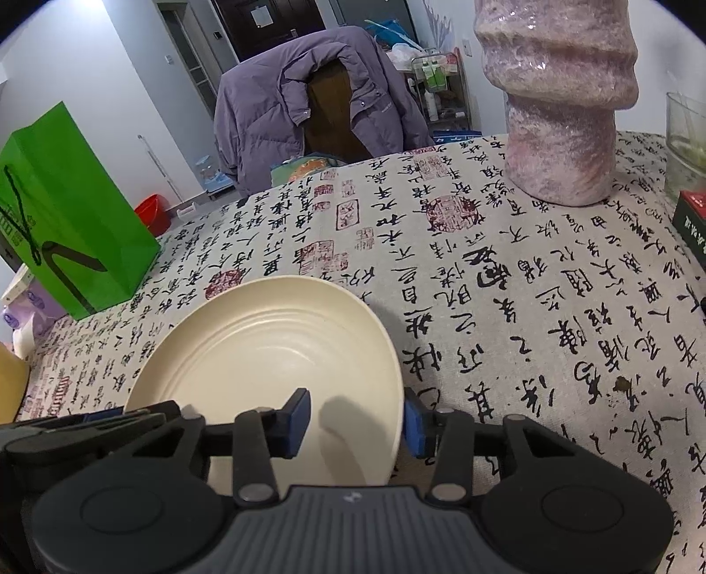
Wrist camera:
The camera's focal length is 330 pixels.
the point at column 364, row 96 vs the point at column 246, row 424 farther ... The point at column 364, row 96.
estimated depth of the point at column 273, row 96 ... 28.4 inches.
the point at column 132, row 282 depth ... 13.5 inches.
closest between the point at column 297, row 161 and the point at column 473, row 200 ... The point at column 473, row 200.
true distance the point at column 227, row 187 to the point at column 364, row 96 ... 77.8 inches.
